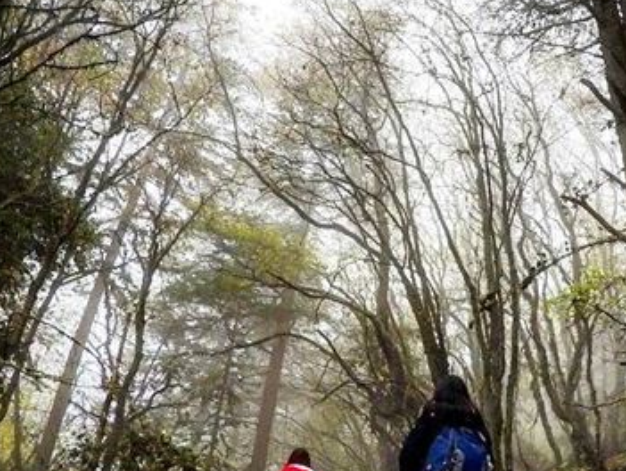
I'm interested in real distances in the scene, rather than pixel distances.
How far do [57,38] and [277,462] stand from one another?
1785cm

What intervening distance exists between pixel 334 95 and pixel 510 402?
6.28 metres

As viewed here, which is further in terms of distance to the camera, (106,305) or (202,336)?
(202,336)

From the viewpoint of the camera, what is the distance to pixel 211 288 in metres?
17.1

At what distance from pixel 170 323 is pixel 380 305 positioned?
8835 millimetres

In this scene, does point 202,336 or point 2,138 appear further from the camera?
point 202,336

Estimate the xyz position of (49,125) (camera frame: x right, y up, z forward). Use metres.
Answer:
(-3.63, 1.54, 11.25)

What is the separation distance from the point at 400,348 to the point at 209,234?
6.01 metres

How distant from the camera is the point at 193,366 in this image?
20.7 metres

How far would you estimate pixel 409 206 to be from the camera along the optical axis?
11209 mm

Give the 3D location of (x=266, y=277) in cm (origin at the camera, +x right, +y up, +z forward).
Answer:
(-88, -78, 1581)

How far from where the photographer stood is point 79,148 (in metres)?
13.0

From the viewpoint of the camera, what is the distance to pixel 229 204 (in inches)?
703

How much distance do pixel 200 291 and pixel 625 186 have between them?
10.3 meters

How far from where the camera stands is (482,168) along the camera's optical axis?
421 inches

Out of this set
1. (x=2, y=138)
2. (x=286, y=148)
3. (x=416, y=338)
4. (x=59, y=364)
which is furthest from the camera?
(x=59, y=364)

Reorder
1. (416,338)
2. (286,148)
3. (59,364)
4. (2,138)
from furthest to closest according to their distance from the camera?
(59,364)
(416,338)
(286,148)
(2,138)

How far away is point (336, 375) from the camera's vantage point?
823 inches

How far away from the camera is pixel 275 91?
1643 cm

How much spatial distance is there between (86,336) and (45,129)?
10885 millimetres

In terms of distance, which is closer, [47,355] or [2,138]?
[2,138]

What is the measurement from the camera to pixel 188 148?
1453 cm

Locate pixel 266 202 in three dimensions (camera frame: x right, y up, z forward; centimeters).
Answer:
(-117, 89, 2077)
